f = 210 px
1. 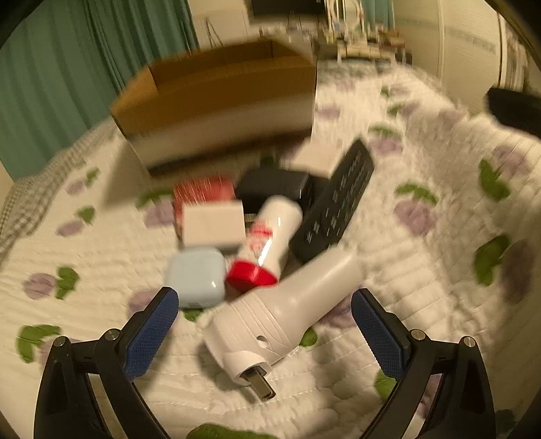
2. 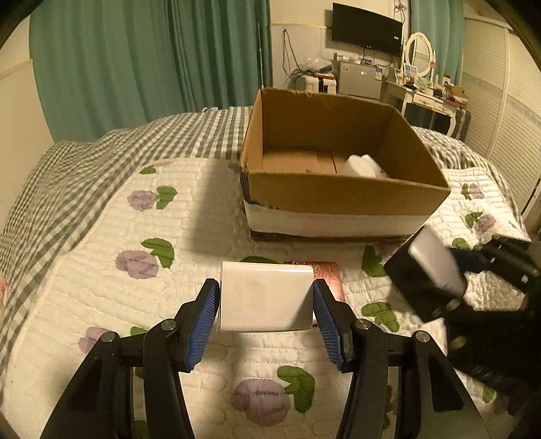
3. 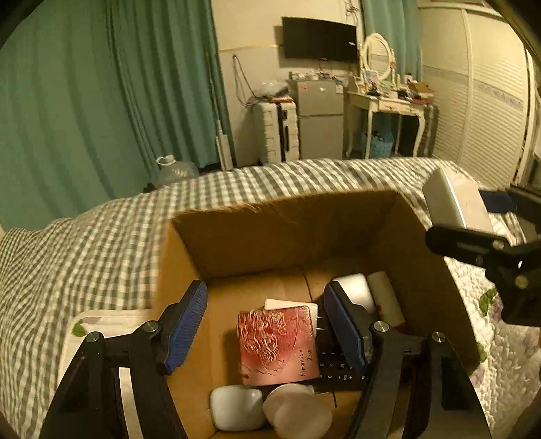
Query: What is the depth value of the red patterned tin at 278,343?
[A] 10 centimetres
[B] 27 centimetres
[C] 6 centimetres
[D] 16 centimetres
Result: D
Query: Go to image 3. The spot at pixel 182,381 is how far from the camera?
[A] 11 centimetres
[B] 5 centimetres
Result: A
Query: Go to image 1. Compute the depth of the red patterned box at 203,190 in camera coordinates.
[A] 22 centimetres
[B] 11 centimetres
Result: A
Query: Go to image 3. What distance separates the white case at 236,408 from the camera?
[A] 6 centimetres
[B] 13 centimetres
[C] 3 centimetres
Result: B
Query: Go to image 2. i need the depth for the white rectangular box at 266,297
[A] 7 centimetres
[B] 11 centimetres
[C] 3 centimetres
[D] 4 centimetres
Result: B
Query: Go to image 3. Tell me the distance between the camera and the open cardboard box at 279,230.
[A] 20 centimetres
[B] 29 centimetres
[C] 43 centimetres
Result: A
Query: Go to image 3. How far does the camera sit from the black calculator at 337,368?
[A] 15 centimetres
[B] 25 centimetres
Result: A
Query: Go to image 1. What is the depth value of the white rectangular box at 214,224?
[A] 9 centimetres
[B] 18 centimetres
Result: B
